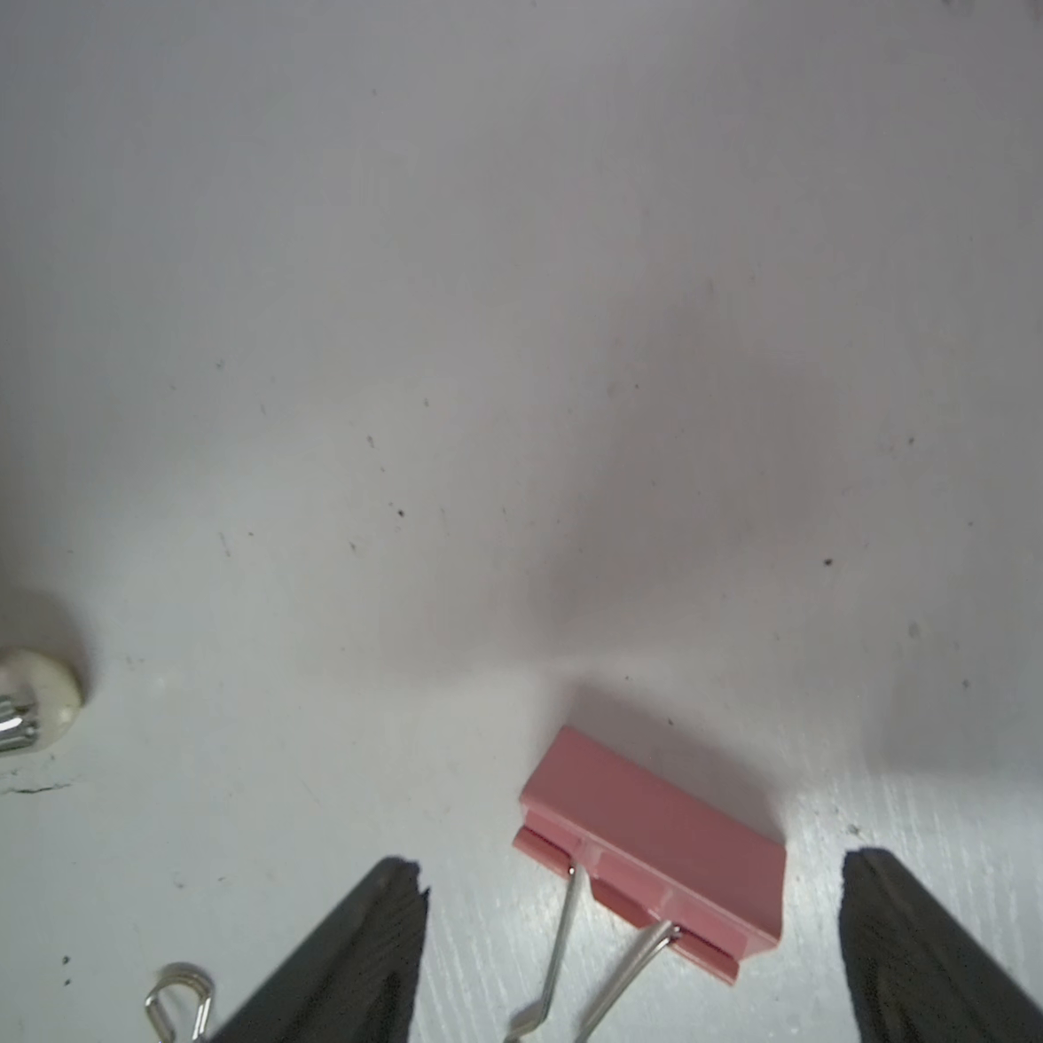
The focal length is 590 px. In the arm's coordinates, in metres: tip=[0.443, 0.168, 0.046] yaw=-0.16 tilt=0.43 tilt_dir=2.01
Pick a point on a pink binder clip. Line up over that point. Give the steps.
Pink binder clip: pixel (683, 871)
Where the gripper would land: (634, 806)
Error right in the picture ≈ 0.009 m
Error up in the picture ≈ -0.009 m
Picture right, in the arm's axes = (cos(yaw), sin(yaw)) = (cos(-0.16), sin(-0.16)) = (0.987, -0.159)
Picture up, in the arm's axes = (-sin(yaw), cos(yaw)) = (0.159, 0.987)
Move = error right × picture right + error up × picture up = 0.009 × (0.987, -0.159) + (-0.009) × (0.159, 0.987) = (0.007, -0.010) m
New position = tip + move = (0.443, 0.168) + (0.007, -0.010) = (0.450, 0.158) m
Length of the move = √(0.007² + (-0.010)²) = 0.012 m
Lined up before the move (within 0.02 m)? 0.012 < 0.02, so yes
